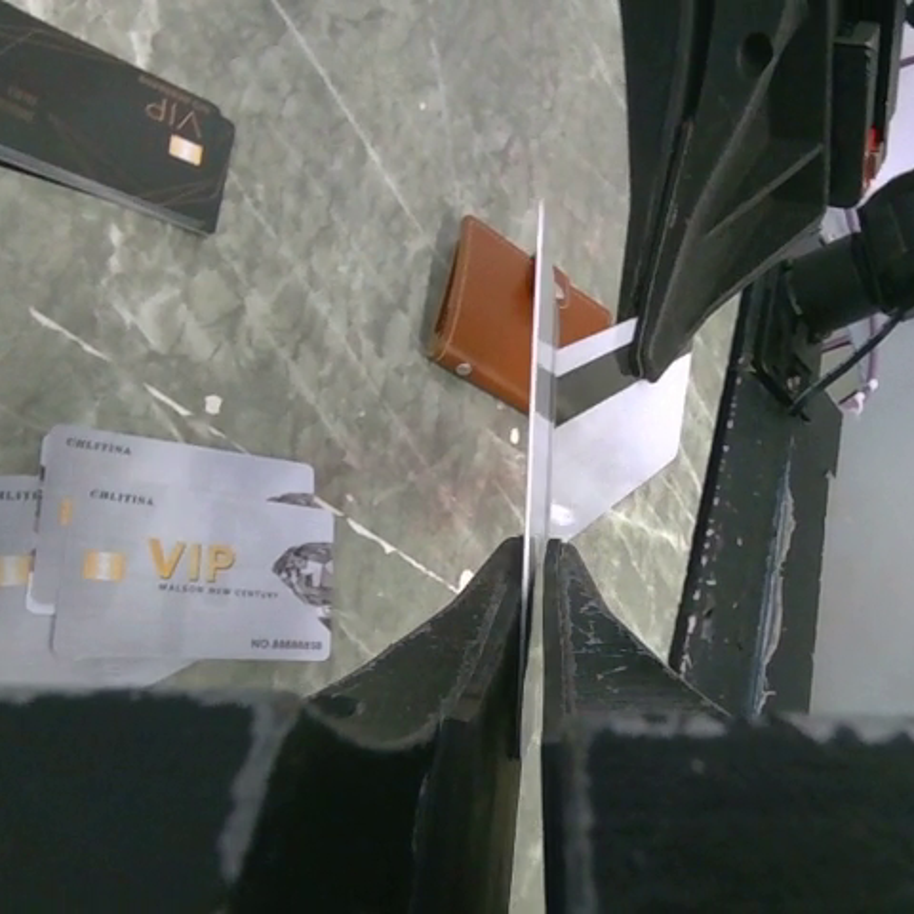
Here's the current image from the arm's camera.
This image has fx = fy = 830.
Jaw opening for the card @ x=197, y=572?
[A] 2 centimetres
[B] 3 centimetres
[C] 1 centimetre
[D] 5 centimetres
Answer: [D] 5 centimetres
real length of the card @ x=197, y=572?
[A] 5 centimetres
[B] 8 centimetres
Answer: [B] 8 centimetres
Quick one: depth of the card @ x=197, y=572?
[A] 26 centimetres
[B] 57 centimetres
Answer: [A] 26 centimetres
